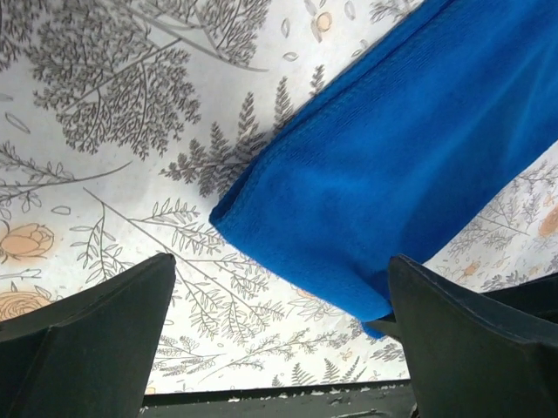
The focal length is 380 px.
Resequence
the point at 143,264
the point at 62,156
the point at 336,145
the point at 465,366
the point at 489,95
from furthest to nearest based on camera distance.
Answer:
the point at 489,95 → the point at 336,145 → the point at 62,156 → the point at 143,264 → the point at 465,366

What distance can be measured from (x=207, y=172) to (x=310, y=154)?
5.2 centimetres

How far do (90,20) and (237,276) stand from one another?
5.79 inches

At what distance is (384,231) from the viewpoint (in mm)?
239

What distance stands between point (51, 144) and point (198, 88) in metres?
0.06

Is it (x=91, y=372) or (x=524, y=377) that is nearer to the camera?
(x=524, y=377)

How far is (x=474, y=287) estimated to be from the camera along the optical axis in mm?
383

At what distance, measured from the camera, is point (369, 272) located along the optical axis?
24.2 centimetres

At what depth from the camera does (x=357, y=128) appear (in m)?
0.19

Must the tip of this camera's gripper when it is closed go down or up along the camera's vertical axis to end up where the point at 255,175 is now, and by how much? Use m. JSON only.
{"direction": "up", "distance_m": 0.037}

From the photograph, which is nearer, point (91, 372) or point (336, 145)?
point (91, 372)

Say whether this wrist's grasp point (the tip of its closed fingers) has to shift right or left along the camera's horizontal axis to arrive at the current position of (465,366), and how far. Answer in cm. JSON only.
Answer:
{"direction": "right", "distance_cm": 4.2}

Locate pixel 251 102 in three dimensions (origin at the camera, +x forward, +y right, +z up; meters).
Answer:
(0.172, -0.012, 0.049)

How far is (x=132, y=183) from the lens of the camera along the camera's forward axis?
0.549 ft

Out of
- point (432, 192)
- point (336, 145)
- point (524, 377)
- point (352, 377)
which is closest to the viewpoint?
point (524, 377)

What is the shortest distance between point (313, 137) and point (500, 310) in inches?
4.73

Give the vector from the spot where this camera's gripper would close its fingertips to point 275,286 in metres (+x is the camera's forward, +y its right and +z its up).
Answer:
(0.095, -0.003, -0.030)

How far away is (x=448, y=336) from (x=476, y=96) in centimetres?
16.8

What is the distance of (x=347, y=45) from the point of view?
0.18 meters

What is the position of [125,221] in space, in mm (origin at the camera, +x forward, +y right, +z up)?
(175, -71, -6)

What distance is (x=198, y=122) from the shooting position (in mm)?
166

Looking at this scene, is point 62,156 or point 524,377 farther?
point 62,156

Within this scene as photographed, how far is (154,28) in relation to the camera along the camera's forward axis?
0.462 ft

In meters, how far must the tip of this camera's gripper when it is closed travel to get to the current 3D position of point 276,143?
0.06

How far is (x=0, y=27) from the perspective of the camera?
4.81 inches

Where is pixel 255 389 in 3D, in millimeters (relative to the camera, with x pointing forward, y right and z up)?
(296, -19, -144)

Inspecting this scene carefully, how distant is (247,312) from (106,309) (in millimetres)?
157
